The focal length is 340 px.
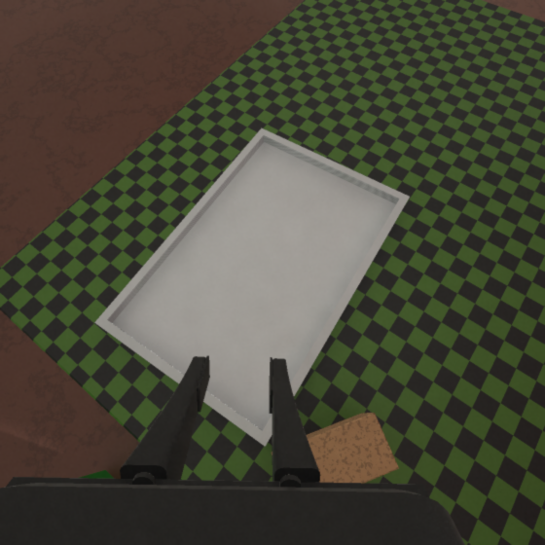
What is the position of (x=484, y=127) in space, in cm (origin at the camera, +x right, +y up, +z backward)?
(25.0, 17.2, -39.8)

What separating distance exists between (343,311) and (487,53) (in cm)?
42.0

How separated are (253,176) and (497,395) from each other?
31.0 cm

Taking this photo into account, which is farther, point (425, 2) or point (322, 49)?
point (425, 2)

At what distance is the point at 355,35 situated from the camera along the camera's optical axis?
471 mm

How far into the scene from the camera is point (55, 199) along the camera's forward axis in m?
1.328

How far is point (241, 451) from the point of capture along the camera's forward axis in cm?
27.0

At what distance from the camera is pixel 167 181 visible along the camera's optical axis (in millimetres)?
379

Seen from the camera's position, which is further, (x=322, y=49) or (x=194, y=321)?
(x=322, y=49)

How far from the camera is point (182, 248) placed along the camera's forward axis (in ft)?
1.118

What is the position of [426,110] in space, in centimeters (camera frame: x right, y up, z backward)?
(18.8, 19.7, -41.1)

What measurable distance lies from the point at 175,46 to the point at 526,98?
5.758ft

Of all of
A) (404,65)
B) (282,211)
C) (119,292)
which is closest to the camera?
(119,292)

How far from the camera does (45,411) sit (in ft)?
3.340

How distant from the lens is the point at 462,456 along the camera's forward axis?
0.264 meters

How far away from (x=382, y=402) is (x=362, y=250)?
0.140 metres

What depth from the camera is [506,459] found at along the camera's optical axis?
0.262 metres
